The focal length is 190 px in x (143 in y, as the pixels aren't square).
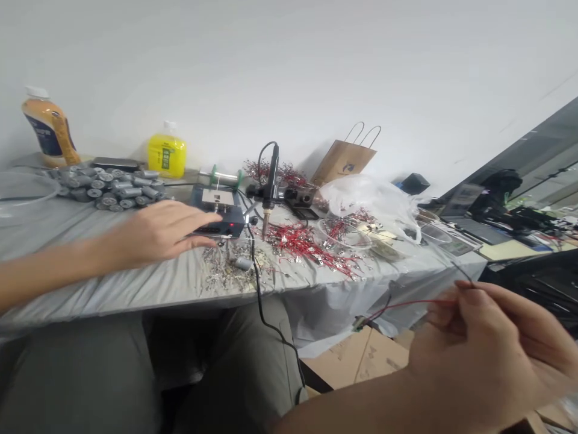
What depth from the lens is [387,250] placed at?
0.574 meters

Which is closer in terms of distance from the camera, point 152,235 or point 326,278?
point 152,235

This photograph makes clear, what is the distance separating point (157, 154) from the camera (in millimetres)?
483

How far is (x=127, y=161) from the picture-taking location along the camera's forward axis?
19.69 inches

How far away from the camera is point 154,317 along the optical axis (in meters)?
0.751

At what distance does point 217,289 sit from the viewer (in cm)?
29.3

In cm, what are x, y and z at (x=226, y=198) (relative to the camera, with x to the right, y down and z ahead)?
(-13.3, -5.3, 38.6)

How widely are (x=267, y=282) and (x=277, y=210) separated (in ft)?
1.027

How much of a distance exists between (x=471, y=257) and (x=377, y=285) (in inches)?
21.16

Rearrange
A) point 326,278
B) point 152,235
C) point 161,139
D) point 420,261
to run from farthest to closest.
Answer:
point 420,261 > point 161,139 > point 326,278 > point 152,235

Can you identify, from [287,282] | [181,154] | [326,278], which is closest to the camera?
[287,282]

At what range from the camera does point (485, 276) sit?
107.1 cm

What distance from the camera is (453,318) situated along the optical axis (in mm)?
188

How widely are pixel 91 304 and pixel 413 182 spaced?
1.293 metres

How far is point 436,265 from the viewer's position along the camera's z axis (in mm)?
659

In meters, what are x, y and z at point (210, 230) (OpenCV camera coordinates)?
(-0.160, 0.035, 0.364)

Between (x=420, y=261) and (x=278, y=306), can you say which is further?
(x=420, y=261)

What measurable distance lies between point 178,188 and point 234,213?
255 millimetres

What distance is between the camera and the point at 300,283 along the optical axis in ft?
1.222

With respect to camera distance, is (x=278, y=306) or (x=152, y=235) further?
(x=278, y=306)

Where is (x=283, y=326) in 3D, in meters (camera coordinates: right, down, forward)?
(-0.015, 0.319, 0.422)

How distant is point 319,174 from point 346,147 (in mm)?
151

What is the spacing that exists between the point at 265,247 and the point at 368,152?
0.607 m
